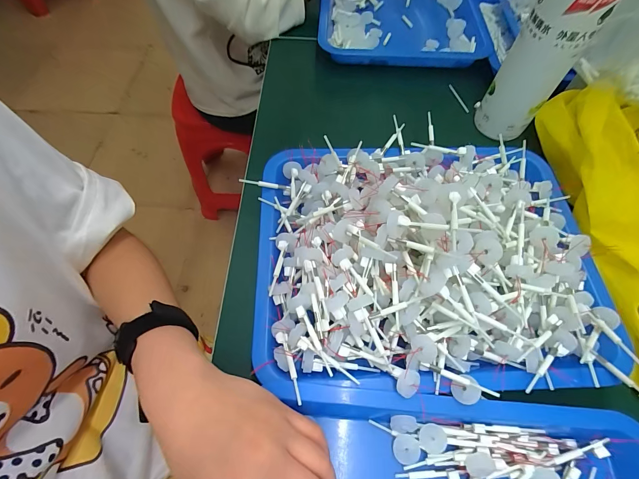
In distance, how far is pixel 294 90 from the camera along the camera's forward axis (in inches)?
22.01

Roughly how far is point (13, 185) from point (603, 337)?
0.493 metres

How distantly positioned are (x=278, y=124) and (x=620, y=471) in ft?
2.088

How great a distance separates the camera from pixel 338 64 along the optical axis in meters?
0.494

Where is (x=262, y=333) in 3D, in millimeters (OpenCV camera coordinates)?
(-48, 80, 263)

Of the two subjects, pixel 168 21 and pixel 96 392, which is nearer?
pixel 96 392

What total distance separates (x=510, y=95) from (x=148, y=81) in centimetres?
185.8

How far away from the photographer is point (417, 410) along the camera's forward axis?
240 mm

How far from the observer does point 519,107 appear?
38.3 cm

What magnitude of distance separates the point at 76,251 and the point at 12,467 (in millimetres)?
179

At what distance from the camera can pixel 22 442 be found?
26.9cm

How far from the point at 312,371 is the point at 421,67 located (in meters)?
0.468

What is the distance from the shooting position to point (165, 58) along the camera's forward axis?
5.422 feet

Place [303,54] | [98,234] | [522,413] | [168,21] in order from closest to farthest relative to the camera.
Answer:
1. [522,413]
2. [98,234]
3. [303,54]
4. [168,21]

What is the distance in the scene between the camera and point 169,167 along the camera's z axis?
4.749ft

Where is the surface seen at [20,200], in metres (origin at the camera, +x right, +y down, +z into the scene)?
(-0.228, -0.030, 0.244)

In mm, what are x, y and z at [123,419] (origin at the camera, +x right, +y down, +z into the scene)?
(-228, 210, 361)

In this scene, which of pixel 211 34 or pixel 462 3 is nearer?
pixel 462 3

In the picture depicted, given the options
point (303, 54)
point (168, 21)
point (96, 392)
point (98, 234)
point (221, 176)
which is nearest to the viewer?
point (98, 234)

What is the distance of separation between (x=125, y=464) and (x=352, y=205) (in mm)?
387

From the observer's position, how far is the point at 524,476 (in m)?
0.235

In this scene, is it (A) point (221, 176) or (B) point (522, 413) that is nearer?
(B) point (522, 413)

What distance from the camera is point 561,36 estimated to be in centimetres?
30.8
